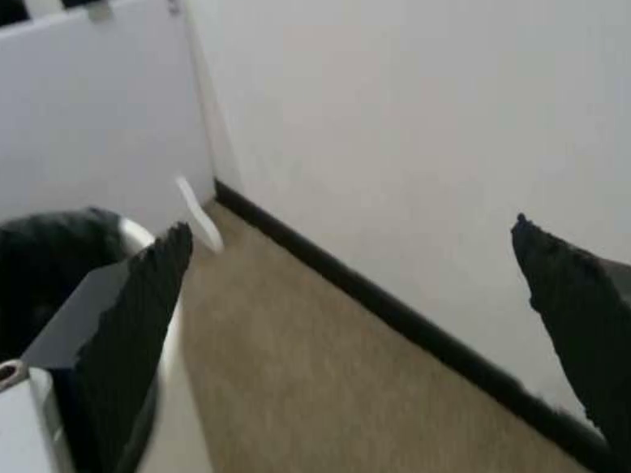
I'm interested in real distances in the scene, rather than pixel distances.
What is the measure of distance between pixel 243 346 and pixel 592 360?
28.47 inches

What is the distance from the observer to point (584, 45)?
40.3cm

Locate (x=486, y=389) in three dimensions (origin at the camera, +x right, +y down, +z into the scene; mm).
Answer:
(295, 199, 675)

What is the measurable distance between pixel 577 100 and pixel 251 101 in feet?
1.939

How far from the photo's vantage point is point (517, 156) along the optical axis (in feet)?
1.629

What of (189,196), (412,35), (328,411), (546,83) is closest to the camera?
(546,83)

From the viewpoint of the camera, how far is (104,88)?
0.795 m

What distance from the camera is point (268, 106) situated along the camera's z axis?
80.2cm

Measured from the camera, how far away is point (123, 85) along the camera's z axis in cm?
82.2

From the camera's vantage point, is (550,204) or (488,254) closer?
(550,204)

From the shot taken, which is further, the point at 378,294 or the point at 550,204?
the point at 378,294

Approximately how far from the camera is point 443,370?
28.08 inches

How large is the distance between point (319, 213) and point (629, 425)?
74.9 cm

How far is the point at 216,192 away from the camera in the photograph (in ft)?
3.496

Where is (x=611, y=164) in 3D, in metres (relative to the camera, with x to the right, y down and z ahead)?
(0.327, -0.060, 0.427)

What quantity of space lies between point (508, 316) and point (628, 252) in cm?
18.4

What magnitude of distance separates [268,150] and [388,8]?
0.393m

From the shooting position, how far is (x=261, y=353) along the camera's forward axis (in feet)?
2.488

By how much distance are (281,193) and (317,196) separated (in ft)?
0.392

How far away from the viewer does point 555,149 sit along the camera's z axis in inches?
18.17

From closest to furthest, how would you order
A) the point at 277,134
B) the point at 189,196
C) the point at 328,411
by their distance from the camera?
the point at 328,411 < the point at 277,134 < the point at 189,196

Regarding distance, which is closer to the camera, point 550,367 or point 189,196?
point 550,367

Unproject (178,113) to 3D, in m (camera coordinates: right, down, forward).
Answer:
(-0.318, -0.216, 0.929)
